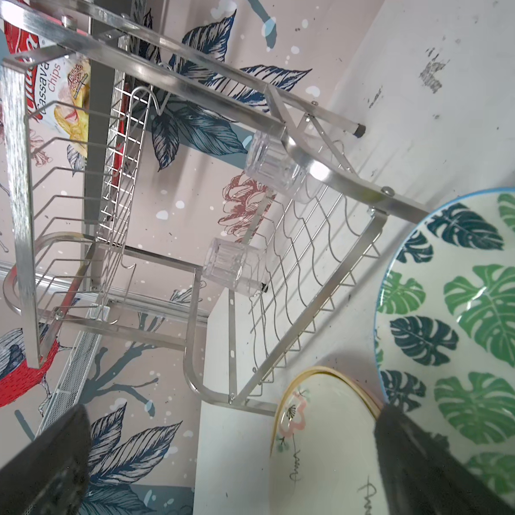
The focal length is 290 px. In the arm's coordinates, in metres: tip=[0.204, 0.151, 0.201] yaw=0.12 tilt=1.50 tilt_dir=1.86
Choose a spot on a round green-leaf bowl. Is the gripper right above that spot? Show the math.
Round green-leaf bowl: pixel (501, 321)
Spot straight below the gripper: (488, 469)
Offset right in the image ≈ 0.033 m
Offset up in the image ≈ 0.056 m
Image right, in the arm's axes = (cos(yaw), sin(yaw)) = (cos(0.12), sin(0.12)) = (0.993, 0.120)
Image up, in the arm's axes = (-sin(yaw), cos(yaw)) = (-0.120, 0.993)
Move = offset right × image right + offset up × image up = 0.033 × (0.993, 0.120) + 0.056 × (-0.120, 0.993) = (0.026, 0.060) m
Goal = tip + move = (0.204, 0.151) + (0.026, 0.060) = (0.230, 0.211) m
Length of the move = √(0.026² + 0.060²) = 0.065 m
Lined up (within 0.02 m)? 0.065 ≥ 0.02, so no
